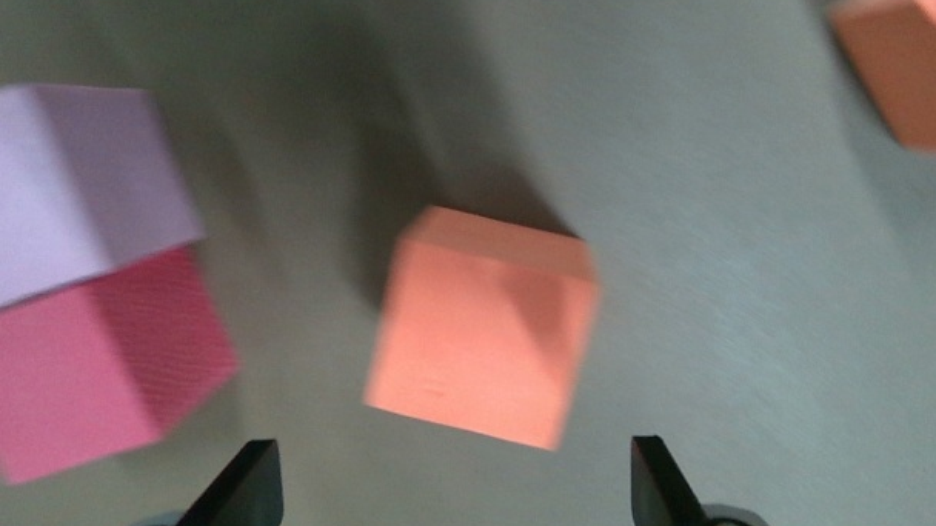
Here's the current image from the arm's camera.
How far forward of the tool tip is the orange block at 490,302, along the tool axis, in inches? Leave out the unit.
0.9
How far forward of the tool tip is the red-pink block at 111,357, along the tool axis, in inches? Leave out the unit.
1.4
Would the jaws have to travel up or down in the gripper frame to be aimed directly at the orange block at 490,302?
up
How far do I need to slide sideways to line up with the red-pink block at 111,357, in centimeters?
left by 11.7
